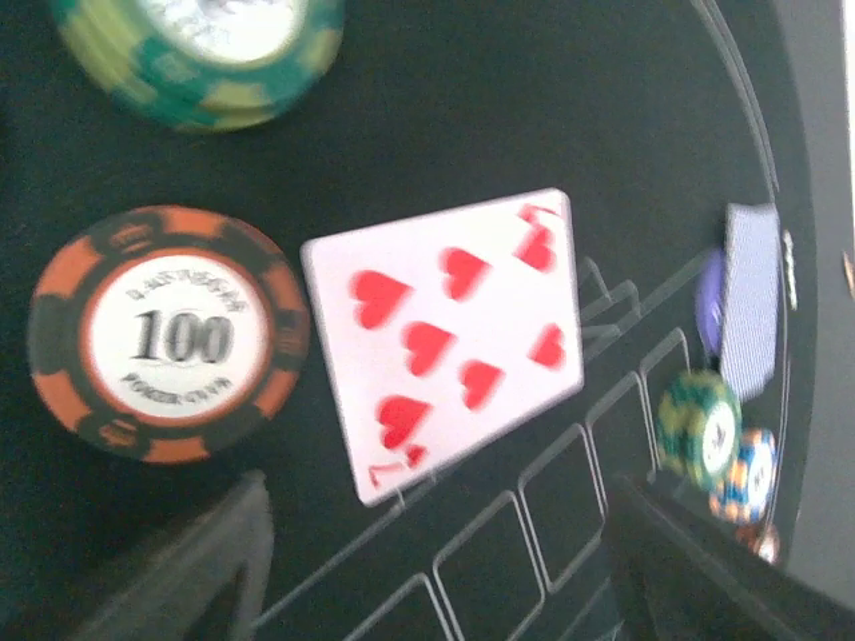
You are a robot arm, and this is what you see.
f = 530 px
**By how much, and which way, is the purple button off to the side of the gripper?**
Right by 11.4 cm

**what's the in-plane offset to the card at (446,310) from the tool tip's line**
Right by 0.2 cm, up by 1.7 cm

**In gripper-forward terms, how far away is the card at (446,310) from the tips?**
4.7 cm

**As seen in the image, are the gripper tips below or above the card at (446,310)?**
Below

